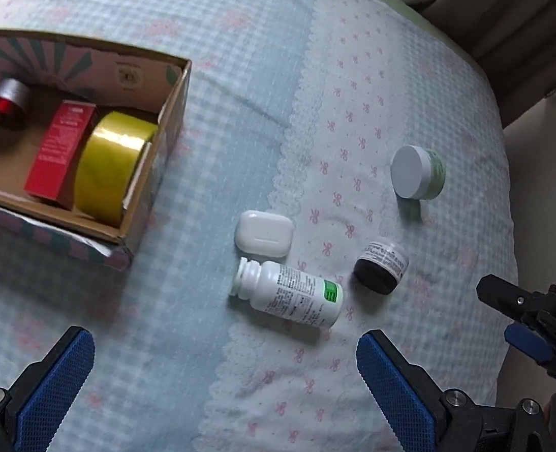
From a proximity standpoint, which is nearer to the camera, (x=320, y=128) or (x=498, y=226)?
(x=320, y=128)

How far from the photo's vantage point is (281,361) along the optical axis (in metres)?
0.284

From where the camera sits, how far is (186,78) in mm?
233

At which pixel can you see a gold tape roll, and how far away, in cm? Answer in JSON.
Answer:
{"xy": [110, 165], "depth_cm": 19.5}

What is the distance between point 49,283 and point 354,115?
399 mm

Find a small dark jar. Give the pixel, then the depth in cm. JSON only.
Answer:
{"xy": [380, 268], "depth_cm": 30.1}

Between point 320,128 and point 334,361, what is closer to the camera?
point 334,361

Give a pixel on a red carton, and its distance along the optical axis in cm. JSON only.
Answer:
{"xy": [62, 150], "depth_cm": 22.7}

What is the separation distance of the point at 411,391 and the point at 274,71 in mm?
374

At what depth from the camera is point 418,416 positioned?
68 mm

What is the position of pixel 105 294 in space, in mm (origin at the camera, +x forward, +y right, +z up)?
(247, -153, -61)

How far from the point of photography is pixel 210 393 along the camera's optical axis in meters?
0.254

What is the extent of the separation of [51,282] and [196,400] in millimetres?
174

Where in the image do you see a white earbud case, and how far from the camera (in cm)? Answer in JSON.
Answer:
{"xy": [264, 234], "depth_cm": 29.8}

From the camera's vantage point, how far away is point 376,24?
46.7 cm

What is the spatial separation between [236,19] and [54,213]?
1.157 ft

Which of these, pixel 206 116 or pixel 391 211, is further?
pixel 391 211

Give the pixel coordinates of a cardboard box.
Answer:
(146,196)

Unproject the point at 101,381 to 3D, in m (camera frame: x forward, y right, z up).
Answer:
(0.224, -0.154, -0.139)

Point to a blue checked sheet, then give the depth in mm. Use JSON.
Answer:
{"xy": [227, 33], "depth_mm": 356}

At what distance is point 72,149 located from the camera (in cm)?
23.1

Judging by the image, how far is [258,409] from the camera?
0.865 feet

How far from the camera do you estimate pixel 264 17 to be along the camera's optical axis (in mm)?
384
